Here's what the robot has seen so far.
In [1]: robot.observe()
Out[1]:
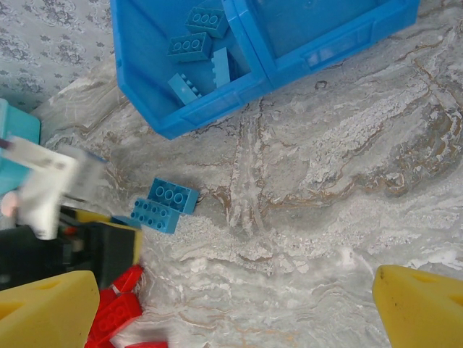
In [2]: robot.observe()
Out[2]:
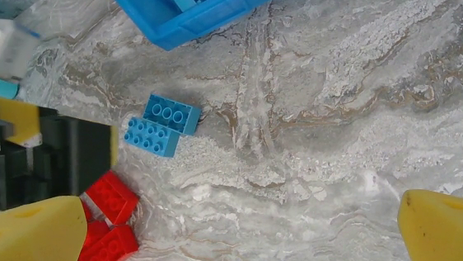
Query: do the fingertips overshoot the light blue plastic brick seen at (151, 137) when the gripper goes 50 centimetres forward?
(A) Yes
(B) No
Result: (A) Yes
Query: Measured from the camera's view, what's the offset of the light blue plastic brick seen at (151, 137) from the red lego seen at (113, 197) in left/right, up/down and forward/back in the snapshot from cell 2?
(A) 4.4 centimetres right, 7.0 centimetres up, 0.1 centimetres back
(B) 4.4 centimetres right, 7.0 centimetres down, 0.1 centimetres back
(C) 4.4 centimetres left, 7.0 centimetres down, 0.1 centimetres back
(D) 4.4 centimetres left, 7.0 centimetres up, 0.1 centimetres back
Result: (A) 4.4 centimetres right, 7.0 centimetres up, 0.1 centimetres back
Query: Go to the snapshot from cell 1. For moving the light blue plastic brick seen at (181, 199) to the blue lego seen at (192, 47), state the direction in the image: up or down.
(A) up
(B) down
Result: (A) up
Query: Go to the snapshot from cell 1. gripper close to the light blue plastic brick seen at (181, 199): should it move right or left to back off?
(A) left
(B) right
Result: (B) right
